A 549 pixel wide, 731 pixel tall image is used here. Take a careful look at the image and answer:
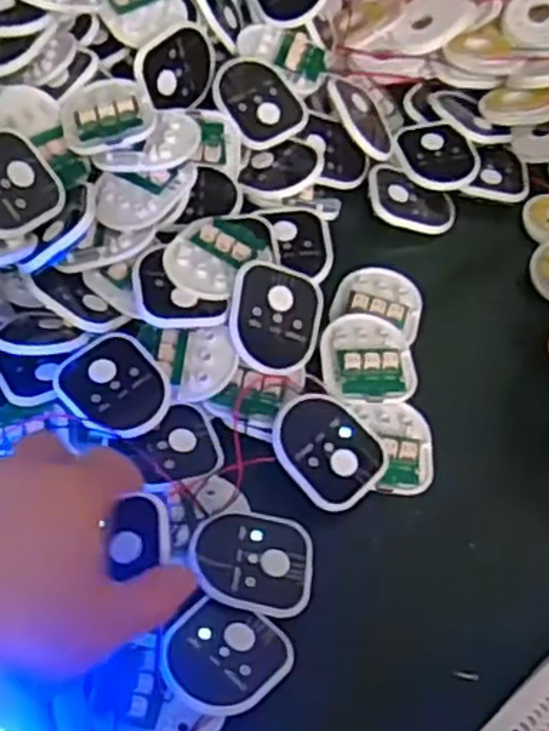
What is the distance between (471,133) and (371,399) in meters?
0.224

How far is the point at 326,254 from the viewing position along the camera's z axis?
0.481 m

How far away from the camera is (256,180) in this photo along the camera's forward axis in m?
0.521

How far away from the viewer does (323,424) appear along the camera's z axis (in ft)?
1.366

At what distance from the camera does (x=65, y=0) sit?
1.567 ft

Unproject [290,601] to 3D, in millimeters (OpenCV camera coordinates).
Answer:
(8, 110, 372)

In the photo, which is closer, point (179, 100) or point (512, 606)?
point (512, 606)

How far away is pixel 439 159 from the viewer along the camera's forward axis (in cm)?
56.4

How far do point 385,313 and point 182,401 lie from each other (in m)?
0.137

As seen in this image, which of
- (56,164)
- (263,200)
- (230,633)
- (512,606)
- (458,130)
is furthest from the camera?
(458,130)

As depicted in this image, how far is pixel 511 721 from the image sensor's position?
35.6 cm

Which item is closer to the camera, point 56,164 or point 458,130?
point 56,164

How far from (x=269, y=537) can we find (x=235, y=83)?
0.958 ft

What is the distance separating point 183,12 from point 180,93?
0.047 m

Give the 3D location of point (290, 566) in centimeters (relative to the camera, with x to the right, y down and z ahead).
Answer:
(0.8, 9.4, 37.8)

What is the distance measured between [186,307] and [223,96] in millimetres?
162

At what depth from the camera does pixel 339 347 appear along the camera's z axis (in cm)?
46.4

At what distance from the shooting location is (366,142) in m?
0.550

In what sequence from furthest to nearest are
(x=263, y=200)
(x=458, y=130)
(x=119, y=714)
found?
(x=458, y=130) > (x=263, y=200) > (x=119, y=714)

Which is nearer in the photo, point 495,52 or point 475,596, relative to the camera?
point 475,596

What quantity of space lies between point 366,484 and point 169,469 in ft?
0.323

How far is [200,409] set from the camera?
42.3 centimetres

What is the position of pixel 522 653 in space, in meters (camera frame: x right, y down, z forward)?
(0.116, 0.135, 0.383)
